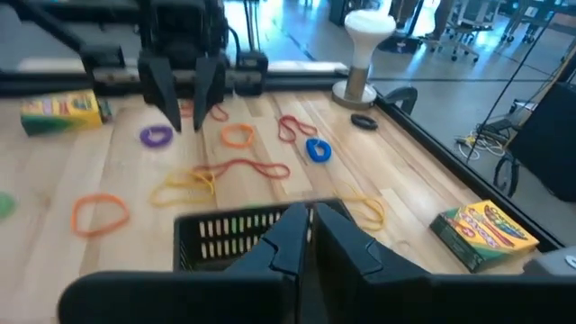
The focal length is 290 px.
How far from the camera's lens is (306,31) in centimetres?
430.5

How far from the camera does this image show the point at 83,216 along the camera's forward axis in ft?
1.07

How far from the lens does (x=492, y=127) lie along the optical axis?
2.38 metres

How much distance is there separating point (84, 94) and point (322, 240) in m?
0.54

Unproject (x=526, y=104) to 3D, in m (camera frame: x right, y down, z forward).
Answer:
(2.147, -0.536, 2.573)

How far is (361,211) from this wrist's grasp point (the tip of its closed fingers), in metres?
0.30

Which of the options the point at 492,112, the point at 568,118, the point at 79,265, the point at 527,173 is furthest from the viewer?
the point at 492,112

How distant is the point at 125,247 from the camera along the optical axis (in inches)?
11.91

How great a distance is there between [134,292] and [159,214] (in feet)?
1.10

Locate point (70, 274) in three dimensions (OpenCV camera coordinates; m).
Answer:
(-0.204, 0.104, 0.273)

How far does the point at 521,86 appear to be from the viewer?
345.8 centimetres

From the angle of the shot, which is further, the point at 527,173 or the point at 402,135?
the point at 527,173

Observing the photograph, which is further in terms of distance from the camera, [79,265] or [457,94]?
[457,94]

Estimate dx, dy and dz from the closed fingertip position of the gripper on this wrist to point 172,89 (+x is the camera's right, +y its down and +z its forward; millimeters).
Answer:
(-120, -91, 169)

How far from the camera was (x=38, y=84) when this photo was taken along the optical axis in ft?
1.69

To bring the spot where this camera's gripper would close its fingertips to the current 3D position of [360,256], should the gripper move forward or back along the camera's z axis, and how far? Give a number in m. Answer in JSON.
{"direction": "back", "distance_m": 0.043}

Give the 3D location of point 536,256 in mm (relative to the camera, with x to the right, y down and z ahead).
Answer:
(312, 114, 360)

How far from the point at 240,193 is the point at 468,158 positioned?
7.125ft

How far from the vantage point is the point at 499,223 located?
1.190 ft

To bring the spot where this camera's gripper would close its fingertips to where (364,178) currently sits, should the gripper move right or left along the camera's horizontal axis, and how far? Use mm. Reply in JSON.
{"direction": "right", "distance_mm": 109}

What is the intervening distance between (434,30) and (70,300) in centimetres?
537.8

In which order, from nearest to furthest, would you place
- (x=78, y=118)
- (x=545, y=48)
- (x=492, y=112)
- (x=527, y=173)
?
(x=78, y=118)
(x=527, y=173)
(x=492, y=112)
(x=545, y=48)

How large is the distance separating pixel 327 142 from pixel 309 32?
4.17 m

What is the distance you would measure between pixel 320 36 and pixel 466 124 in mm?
2453

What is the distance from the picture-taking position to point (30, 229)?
0.30m

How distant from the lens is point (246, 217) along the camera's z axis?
0.861ft
